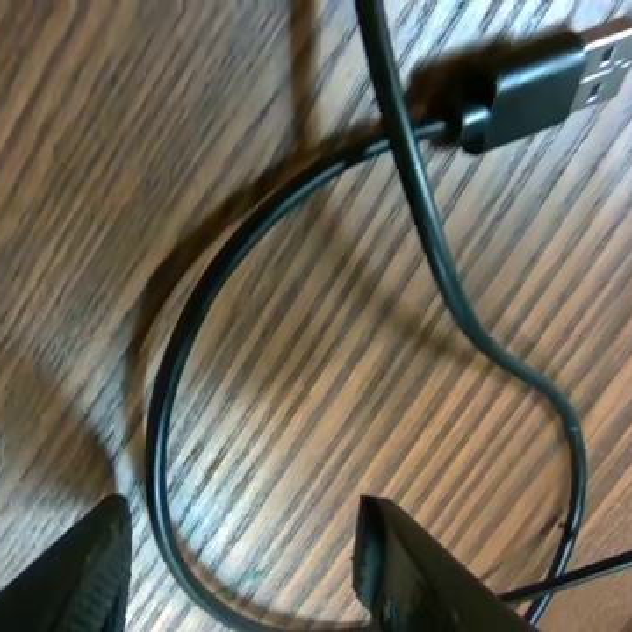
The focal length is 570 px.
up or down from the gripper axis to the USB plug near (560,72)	up
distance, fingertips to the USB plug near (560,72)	9 cm
